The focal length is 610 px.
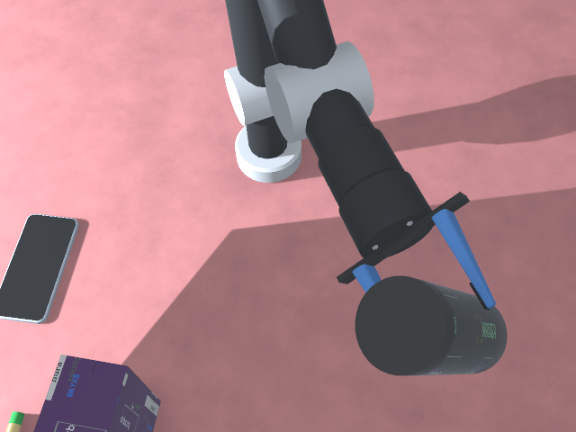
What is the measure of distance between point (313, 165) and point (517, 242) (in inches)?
11.87

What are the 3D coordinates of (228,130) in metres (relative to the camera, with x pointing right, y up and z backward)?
(-0.091, 0.131, -0.919)

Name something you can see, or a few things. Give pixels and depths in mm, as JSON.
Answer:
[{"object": "phone", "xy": [36, 268], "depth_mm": 804}]

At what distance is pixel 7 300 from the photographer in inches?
30.83

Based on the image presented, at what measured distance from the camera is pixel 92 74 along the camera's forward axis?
3.210 feet

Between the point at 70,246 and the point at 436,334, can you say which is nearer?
the point at 436,334

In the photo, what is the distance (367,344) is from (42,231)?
595 mm

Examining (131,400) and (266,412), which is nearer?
(131,400)

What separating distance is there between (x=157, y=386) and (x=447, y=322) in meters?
0.474

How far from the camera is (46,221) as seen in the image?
0.838 meters

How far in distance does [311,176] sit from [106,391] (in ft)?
1.406

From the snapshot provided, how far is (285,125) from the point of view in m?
0.556

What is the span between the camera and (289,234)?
0.831 meters

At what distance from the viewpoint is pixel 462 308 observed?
0.389 meters

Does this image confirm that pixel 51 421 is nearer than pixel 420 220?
No

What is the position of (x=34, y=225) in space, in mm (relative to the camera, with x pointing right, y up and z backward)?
(-350, -13, -836)

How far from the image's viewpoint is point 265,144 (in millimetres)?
819

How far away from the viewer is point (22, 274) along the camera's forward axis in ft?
2.624
